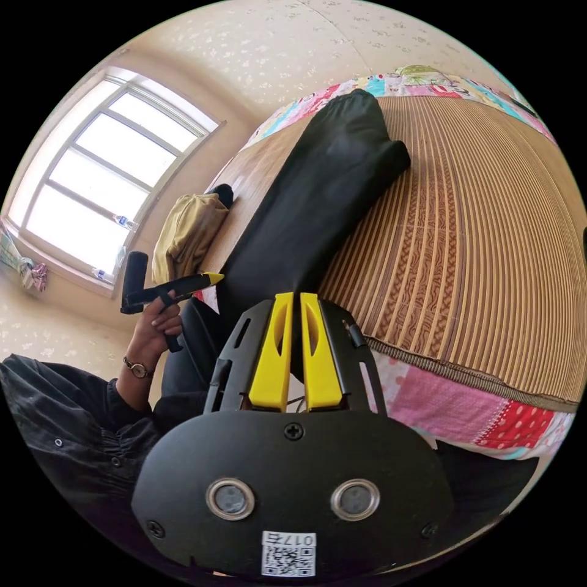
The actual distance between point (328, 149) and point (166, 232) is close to 0.566 m.
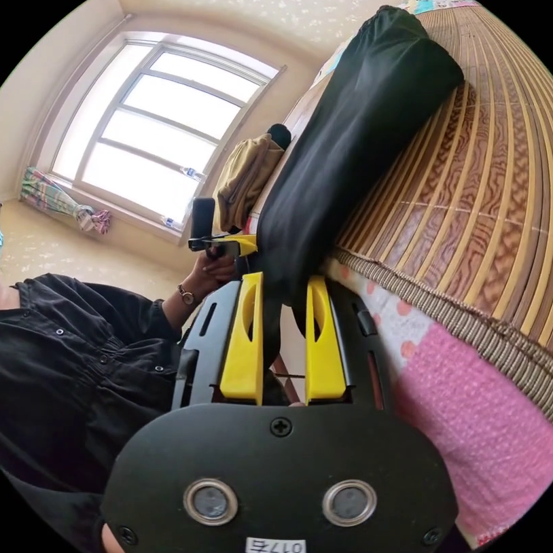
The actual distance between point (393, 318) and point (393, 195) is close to 0.084 m.
